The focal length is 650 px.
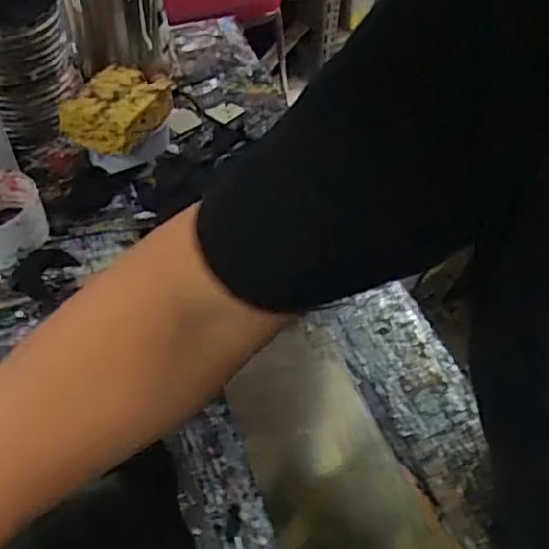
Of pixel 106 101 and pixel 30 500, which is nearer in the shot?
pixel 30 500

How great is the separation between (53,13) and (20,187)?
167 millimetres

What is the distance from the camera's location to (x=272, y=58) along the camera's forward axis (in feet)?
7.24

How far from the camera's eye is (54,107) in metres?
0.65

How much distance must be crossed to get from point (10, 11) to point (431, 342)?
47.8cm

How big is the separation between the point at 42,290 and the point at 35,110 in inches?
8.10

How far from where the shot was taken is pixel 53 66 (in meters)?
0.62

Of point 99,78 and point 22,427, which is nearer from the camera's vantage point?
point 22,427

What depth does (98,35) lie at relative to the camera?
0.70 metres

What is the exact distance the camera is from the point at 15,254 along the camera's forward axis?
0.54 m

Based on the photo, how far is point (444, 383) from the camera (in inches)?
19.85

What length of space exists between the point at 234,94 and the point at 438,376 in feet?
1.38

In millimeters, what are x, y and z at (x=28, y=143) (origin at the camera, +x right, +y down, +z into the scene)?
(-251, -134, 649)

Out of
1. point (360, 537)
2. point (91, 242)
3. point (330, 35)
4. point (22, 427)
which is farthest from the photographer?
point (330, 35)

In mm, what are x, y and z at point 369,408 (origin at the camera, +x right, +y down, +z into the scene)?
(70, 99, 489)

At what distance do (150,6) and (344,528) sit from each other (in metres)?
0.56

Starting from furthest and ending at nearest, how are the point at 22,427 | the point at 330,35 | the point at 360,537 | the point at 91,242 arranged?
the point at 330,35, the point at 91,242, the point at 360,537, the point at 22,427

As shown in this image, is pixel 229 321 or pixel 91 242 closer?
pixel 229 321

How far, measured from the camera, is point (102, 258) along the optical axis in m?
0.56

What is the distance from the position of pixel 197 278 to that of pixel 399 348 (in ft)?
0.82

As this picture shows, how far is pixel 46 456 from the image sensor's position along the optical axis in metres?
0.32

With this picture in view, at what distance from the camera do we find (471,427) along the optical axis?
1.569 feet

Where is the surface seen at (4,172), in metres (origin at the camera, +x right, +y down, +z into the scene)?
(-0.240, -0.091, 0.566)
